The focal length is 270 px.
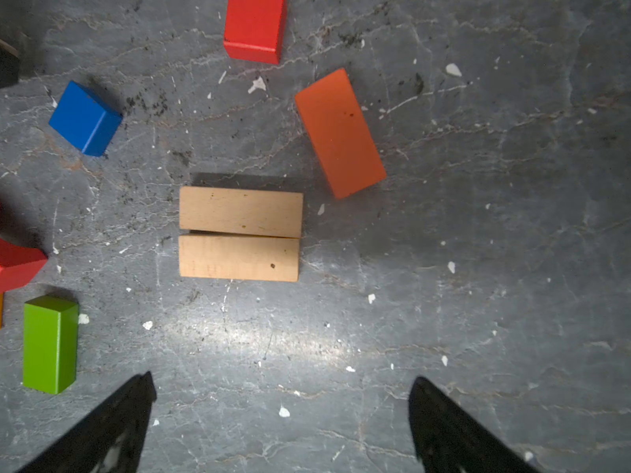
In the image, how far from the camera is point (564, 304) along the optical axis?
17.7 centimetres

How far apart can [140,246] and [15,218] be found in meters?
0.100

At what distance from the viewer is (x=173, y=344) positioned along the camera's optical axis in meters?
0.177

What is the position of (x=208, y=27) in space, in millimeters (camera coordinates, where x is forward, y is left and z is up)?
(153, 65, 118)

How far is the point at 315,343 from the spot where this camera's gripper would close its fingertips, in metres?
0.087

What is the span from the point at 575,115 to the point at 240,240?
0.195m

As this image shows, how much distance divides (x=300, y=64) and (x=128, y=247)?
0.158m

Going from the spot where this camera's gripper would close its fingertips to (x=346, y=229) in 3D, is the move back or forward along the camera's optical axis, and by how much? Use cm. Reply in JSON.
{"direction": "forward", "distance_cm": 7.6}

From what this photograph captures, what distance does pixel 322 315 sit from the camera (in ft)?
0.576

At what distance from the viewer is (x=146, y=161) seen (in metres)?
0.161

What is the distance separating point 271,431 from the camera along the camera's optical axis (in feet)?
0.608

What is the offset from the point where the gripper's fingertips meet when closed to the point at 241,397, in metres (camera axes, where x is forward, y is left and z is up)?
(0.089, 0.038, -0.056)

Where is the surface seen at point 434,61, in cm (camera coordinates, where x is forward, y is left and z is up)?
(15.9, -6.5, 9.2)

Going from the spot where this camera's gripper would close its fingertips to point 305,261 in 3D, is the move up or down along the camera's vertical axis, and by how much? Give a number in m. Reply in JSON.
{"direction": "up", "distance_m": 0.036}

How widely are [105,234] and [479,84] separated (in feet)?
0.813

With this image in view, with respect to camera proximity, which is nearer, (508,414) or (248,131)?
(248,131)

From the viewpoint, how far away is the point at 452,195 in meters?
0.168

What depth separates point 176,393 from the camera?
0.182 m

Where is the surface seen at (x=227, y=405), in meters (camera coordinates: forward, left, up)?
(0.183, 0.064, -0.113)

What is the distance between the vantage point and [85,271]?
170 millimetres

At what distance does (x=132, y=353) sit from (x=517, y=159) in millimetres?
274

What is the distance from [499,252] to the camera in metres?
0.173

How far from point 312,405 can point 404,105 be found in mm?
188

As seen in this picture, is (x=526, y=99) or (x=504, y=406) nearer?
(x=526, y=99)
